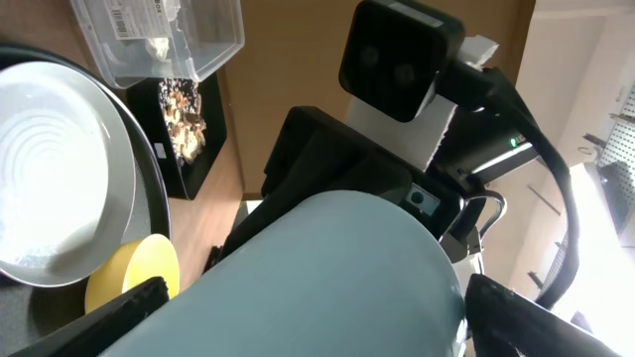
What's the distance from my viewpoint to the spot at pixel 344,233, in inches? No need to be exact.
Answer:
Looks like 4 inches.
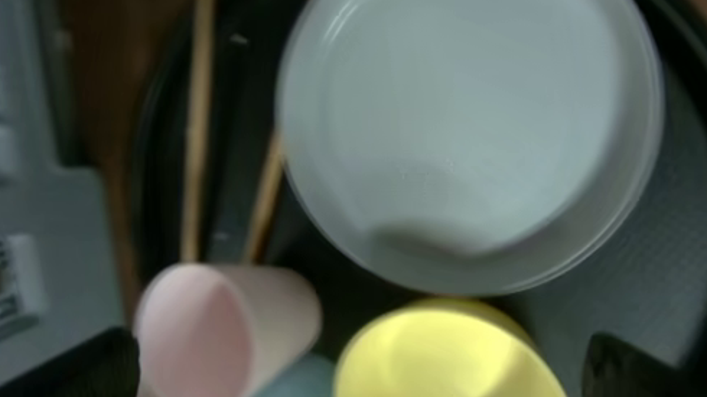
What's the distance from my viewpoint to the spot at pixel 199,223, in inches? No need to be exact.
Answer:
Looks like 13 inches.
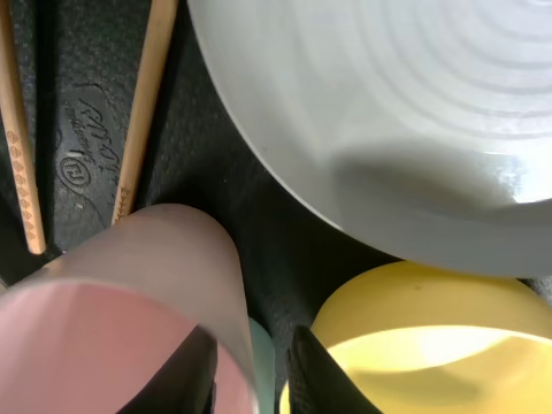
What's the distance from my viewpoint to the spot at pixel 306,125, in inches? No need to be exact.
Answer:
Looks like 5 inches.
